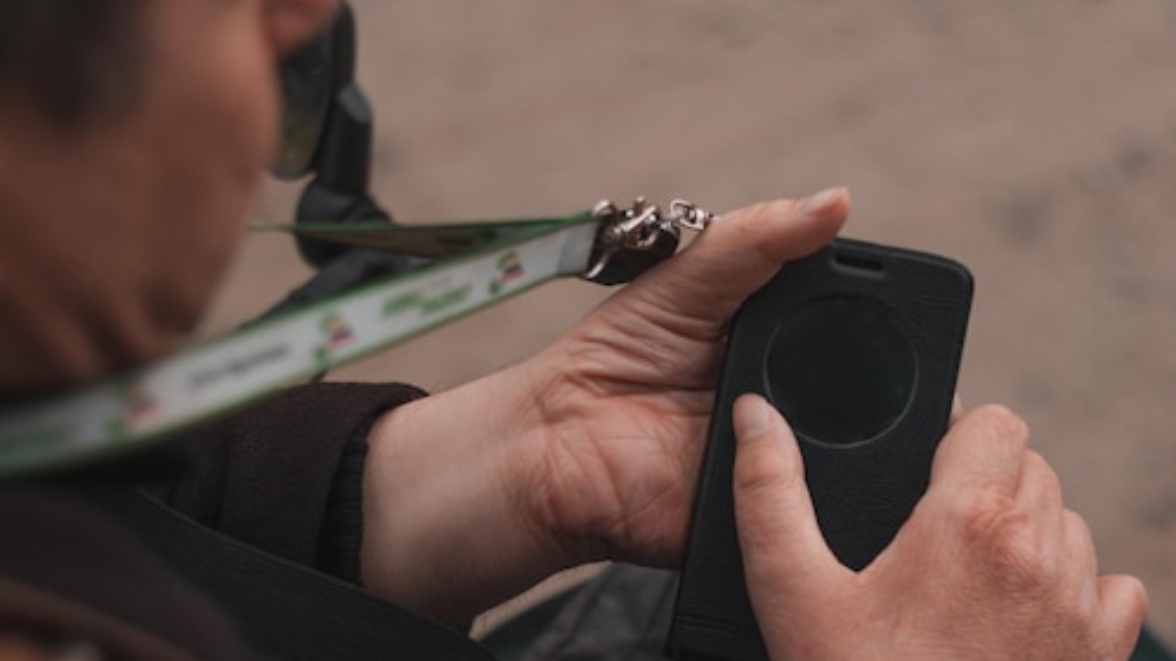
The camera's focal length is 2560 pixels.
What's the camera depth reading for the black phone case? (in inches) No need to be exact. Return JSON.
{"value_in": 31}

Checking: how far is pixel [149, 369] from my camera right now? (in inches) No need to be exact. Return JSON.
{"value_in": 24}

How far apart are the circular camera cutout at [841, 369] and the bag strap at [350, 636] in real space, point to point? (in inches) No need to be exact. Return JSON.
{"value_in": 7}

